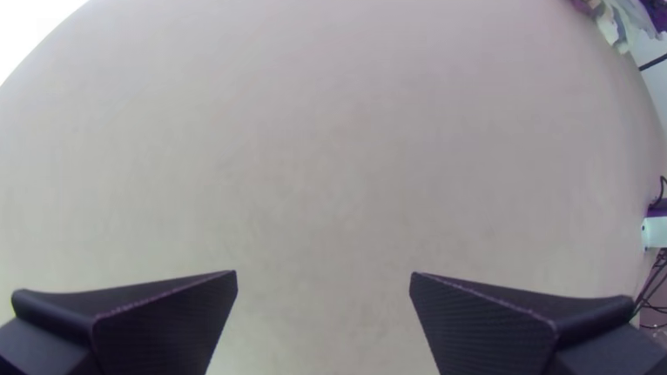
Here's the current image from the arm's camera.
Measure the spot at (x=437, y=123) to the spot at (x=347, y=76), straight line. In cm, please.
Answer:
8.8
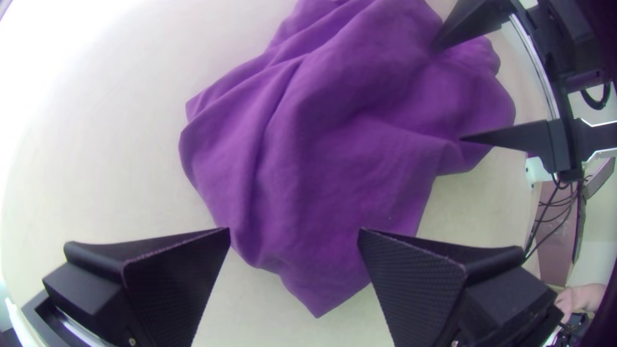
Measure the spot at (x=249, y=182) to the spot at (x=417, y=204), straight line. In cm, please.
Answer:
10.0
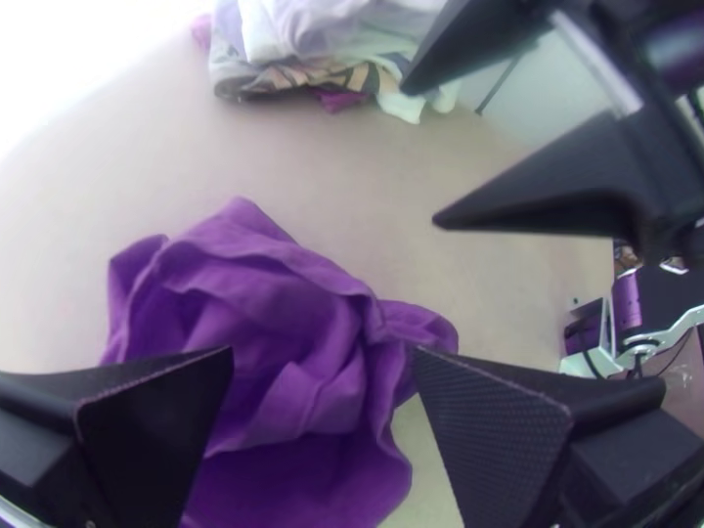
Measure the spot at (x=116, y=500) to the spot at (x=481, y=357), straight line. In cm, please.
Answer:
29.0
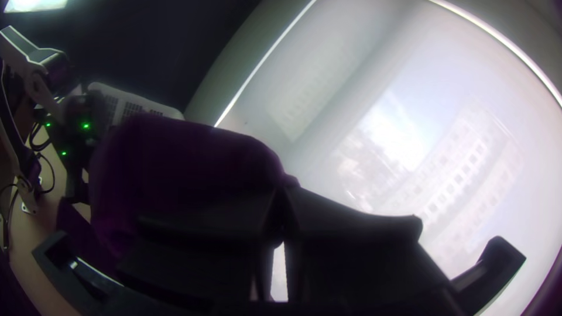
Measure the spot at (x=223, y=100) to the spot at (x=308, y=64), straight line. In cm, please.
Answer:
61.5
